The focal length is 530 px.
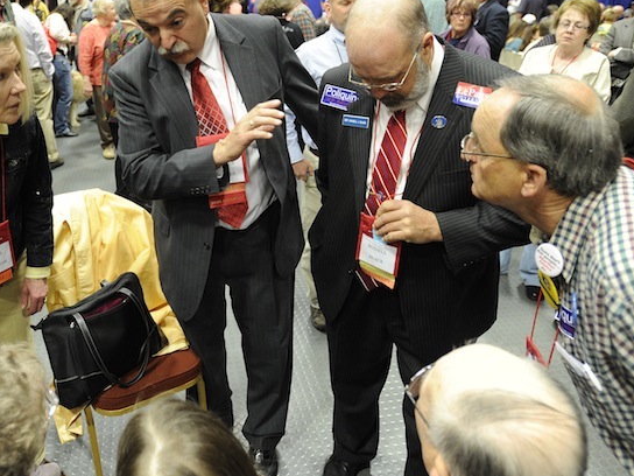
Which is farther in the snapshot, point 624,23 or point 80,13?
point 80,13

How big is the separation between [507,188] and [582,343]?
1.14 ft

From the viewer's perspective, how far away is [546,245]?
1.16m

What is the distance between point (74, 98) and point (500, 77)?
238 inches

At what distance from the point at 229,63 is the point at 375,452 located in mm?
1526

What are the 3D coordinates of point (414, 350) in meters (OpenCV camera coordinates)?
(0.30, 0.35, 1.72)

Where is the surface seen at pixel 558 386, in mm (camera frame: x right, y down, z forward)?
(377, 232, 896)

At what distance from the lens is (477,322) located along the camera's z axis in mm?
1740

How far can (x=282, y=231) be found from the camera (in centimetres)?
184

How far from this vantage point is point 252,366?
6.69 ft

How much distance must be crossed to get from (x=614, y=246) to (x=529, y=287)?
8.73 ft

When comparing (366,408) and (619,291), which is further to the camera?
(366,408)

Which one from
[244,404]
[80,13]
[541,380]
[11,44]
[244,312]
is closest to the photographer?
[541,380]

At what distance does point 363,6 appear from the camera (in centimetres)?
140

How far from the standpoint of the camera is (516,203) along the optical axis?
1229 millimetres

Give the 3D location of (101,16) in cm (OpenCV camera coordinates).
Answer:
(-216, -223, 506)

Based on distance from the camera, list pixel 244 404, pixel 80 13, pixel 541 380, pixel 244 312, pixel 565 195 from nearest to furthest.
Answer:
pixel 541 380 < pixel 565 195 < pixel 244 312 < pixel 244 404 < pixel 80 13

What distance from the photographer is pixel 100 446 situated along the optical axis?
215 cm

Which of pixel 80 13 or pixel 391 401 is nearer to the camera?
pixel 391 401

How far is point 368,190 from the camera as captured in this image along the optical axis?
1.64 meters

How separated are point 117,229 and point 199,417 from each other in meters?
1.42

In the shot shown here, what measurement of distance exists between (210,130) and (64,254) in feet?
2.86

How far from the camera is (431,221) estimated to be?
1.49 m
